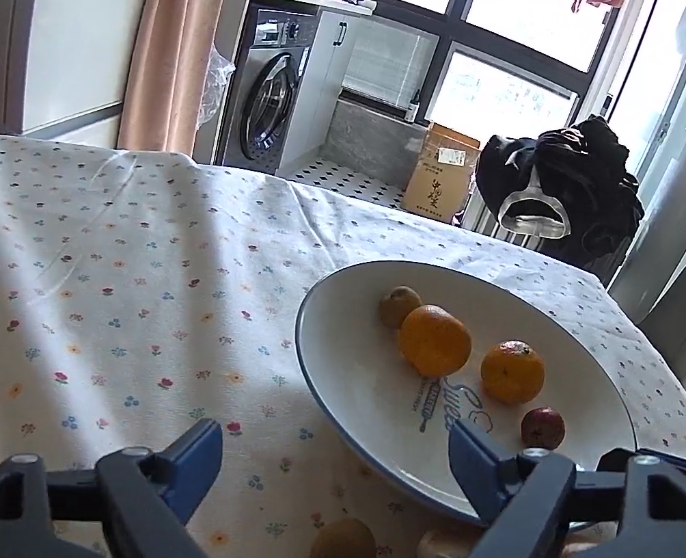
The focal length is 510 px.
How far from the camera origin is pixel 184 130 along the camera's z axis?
127.4 cm

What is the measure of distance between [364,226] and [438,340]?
0.208 m

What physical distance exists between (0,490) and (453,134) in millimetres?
2637

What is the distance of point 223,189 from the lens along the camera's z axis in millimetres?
435

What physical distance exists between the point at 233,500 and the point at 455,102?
9.383 ft

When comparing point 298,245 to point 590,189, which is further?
point 590,189

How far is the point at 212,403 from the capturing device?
0.780 ft

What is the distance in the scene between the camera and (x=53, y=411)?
0.630 feet

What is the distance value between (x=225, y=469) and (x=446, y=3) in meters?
2.863

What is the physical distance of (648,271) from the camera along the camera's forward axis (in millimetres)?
1206

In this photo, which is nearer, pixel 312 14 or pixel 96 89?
pixel 96 89

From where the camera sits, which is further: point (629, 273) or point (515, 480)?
point (629, 273)

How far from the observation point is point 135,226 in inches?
13.99

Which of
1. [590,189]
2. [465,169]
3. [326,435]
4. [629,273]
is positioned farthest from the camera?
[465,169]

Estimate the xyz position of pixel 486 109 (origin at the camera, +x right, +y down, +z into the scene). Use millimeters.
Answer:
(813, -973, 2707)

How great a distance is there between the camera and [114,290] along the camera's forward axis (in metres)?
0.288

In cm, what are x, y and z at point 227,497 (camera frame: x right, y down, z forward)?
(-4.9, 9.3, 19.8)

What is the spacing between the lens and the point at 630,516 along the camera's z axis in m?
0.065

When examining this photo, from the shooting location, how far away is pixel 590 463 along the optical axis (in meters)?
0.253

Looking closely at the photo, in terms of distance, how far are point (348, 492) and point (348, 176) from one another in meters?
2.634

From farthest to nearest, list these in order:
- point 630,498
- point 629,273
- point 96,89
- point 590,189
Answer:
point 629,273 → point 590,189 → point 96,89 → point 630,498

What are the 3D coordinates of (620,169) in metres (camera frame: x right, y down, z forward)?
(0.704, -0.285, 1.133)

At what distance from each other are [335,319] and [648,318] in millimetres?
1209
